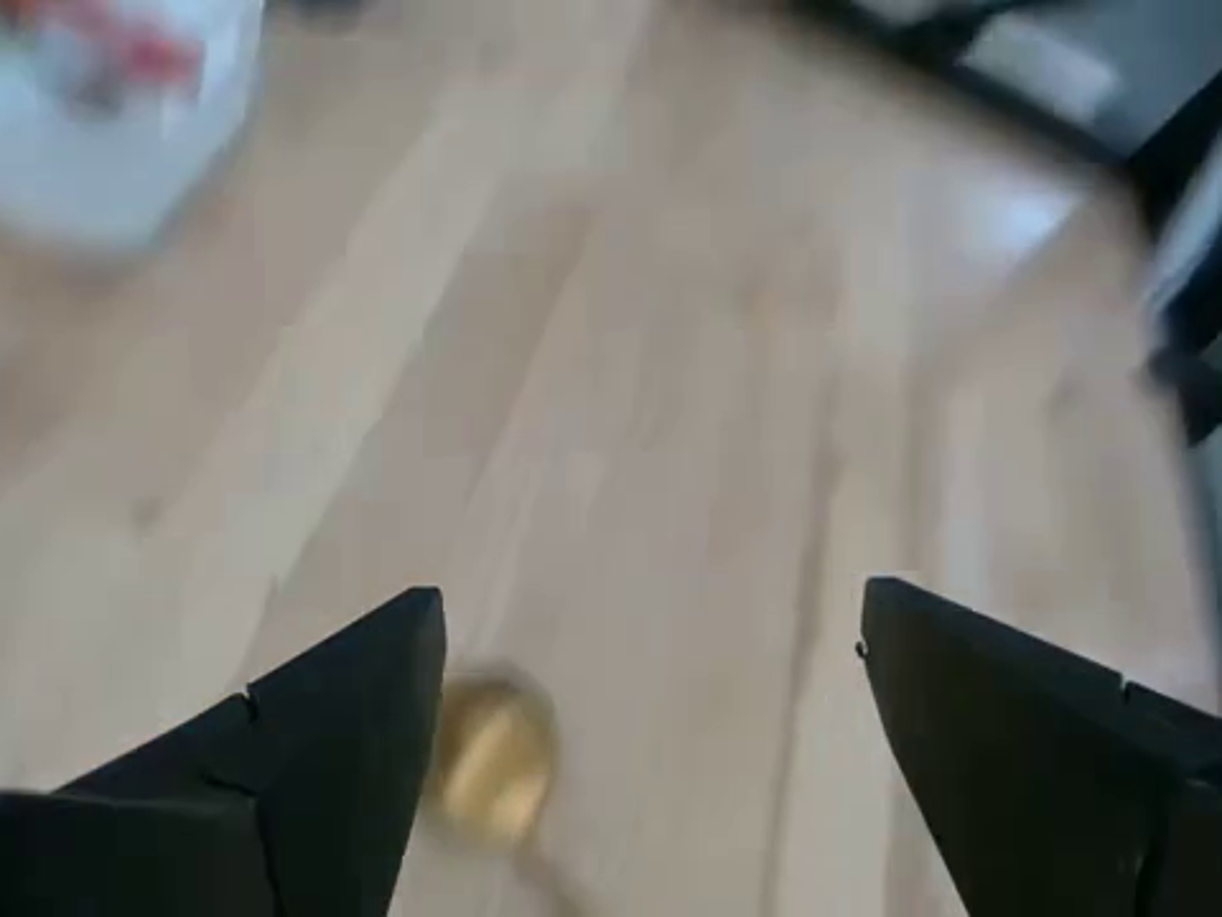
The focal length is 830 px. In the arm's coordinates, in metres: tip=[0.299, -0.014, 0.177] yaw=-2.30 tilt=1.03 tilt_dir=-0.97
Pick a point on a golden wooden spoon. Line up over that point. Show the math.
Golden wooden spoon: pixel (495, 765)
Where the gripper would land: (392, 863)
Error right in the picture: about 0.024 m
Error up in the picture: about 0.026 m
Picture right, in the arm's axes = (cos(yaw), sin(yaw)) = (cos(-2.30), sin(-2.30)) = (-0.666, -0.746)
Picture up, in the arm's axes = (-sin(yaw), cos(yaw)) = (0.746, -0.666)
Move = error right * picture right + error up * picture up = 0.024 * (-0.666, -0.746) + 0.026 * (0.746, -0.666) = (0.003, -0.035) m
Goal = tip + move = (0.299, -0.014) + (0.003, -0.035) = (0.302, -0.049) m
Distance to move = sqrt(0.003^2 + (-0.035)^2) = 0.035 m
Already lined up (within 0.02 m)? 0.035 >= 0.02, so no
